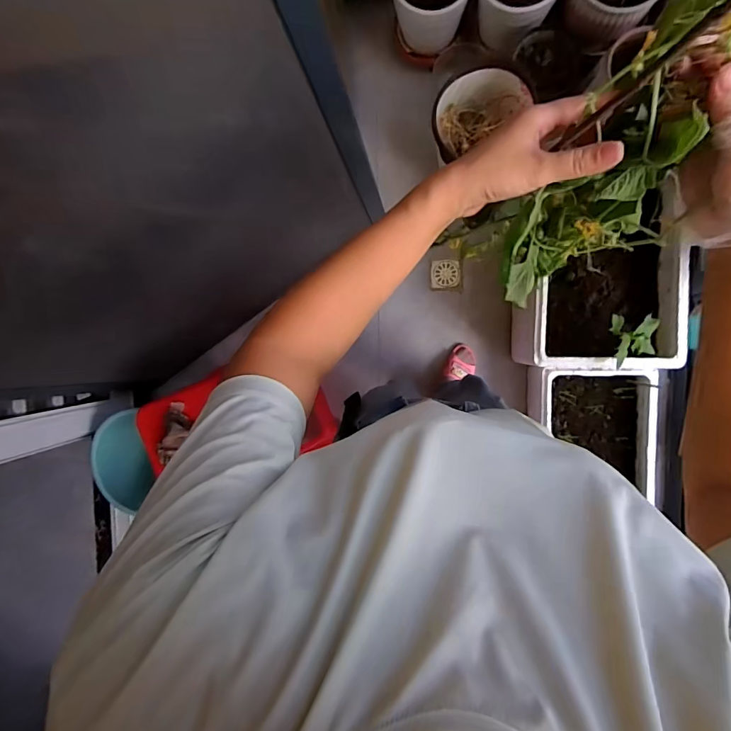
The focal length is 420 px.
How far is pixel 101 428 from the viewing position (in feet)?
3.89

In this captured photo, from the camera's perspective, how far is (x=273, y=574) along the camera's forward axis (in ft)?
0.65

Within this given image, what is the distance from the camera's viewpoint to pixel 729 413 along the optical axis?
30.9 cm

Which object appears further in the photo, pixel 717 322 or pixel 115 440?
pixel 115 440

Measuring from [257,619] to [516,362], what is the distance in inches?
48.30

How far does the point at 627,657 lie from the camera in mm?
182

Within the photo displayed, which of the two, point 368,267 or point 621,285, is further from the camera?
point 621,285

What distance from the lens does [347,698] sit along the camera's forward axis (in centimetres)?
16.5

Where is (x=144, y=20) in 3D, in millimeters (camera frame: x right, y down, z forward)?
(-686, -1068, 1290)

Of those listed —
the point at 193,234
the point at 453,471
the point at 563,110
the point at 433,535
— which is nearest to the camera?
the point at 433,535

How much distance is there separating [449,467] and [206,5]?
1780 millimetres

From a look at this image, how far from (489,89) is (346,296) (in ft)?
3.45

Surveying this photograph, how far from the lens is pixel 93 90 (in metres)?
1.07

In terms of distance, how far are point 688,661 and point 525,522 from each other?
85 millimetres

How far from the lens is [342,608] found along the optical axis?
0.621 ft

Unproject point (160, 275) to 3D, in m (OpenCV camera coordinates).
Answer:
(-0.670, -0.293, 1.359)

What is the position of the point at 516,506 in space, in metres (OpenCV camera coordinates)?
(0.088, 0.082, 0.242)

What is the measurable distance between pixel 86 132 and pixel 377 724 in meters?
1.36

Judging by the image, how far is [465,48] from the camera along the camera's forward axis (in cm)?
118.2

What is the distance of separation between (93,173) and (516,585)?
1.32m

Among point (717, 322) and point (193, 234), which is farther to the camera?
point (193, 234)

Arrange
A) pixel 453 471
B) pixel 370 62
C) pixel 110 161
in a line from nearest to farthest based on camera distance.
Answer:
pixel 453 471, pixel 110 161, pixel 370 62

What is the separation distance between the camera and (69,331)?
1.12 metres
